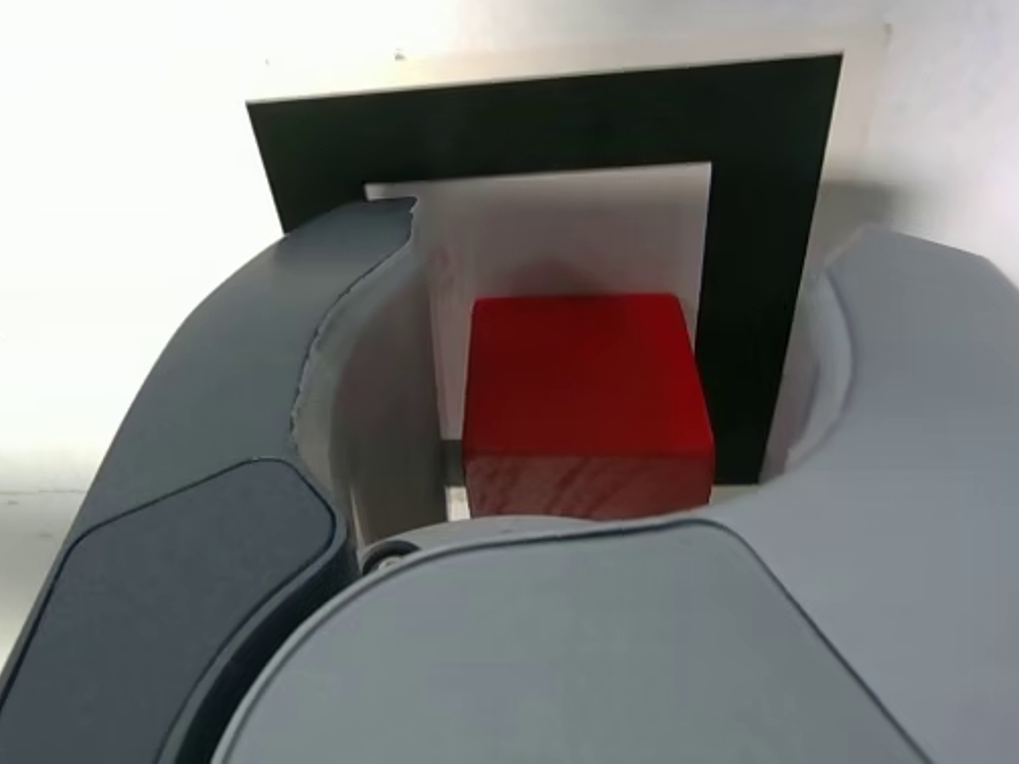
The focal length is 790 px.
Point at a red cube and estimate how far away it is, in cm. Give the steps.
Location: (586, 424)
Opposite edges: (467, 411), (704, 404)
Size in pixels = sqrt((704 - 467)^2 + (411 - 404)^2) = 237 px
Physical size: about 3.8 cm
Distance = focal length * physical size / size in pixels = 790 * 3.8 / 237 = 12.7 cm
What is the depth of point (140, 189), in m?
0.15
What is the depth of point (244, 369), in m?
0.09
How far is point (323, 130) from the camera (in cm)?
14.0
